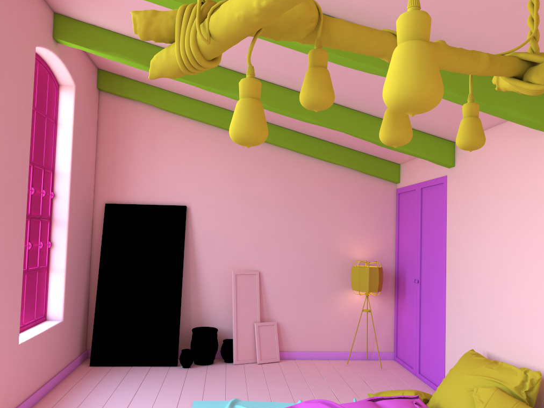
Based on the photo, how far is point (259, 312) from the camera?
688 cm

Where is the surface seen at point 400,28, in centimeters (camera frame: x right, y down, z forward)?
(22, -30, 83)

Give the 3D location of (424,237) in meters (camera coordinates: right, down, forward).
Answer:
(2.00, 0.44, 6.23)

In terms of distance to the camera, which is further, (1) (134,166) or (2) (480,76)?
(1) (134,166)

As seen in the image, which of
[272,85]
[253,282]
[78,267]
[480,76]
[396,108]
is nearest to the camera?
[396,108]

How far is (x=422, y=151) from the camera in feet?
17.8

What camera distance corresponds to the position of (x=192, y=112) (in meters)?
6.94

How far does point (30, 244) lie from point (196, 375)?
256 centimetres

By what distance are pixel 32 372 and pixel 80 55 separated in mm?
3816

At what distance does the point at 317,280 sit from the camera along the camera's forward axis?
7.09 meters

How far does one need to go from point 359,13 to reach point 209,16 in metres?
2.41

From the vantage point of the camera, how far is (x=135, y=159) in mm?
6957

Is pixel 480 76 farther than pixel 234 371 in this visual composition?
No

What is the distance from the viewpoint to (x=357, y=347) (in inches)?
279

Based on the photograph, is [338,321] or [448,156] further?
[338,321]

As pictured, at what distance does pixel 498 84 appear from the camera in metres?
2.05

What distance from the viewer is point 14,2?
4.20m

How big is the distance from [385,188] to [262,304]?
2544 millimetres

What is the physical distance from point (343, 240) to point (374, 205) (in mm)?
724

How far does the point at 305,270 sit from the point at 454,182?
102 inches

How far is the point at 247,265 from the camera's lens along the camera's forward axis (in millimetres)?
7010

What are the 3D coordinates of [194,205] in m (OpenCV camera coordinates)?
(-1.14, 0.02, 6.99)

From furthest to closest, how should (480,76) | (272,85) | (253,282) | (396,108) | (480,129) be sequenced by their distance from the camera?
(253,282) → (272,85) → (480,76) → (480,129) → (396,108)
